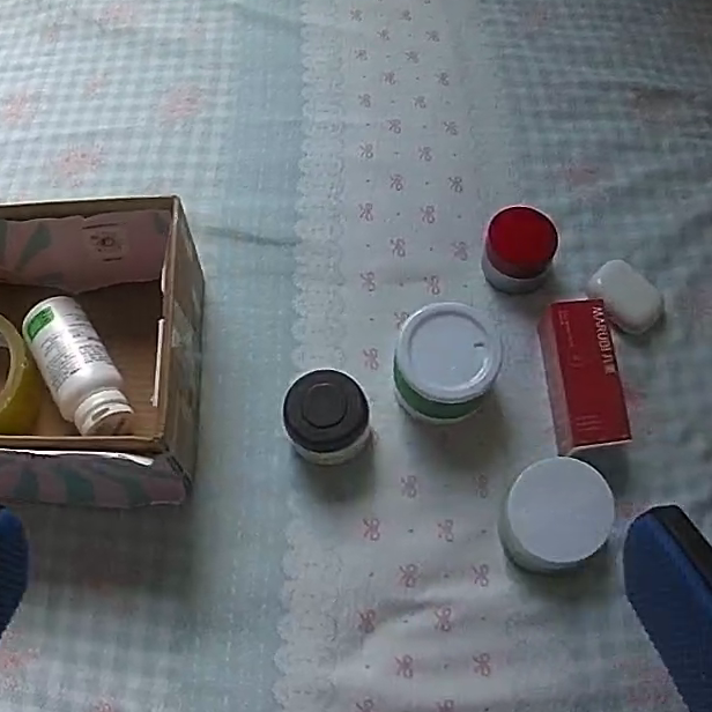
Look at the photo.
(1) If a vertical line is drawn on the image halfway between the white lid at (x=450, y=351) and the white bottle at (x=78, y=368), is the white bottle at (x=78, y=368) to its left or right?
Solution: left
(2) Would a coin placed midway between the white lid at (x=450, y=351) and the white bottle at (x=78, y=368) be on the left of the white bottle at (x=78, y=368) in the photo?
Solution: no
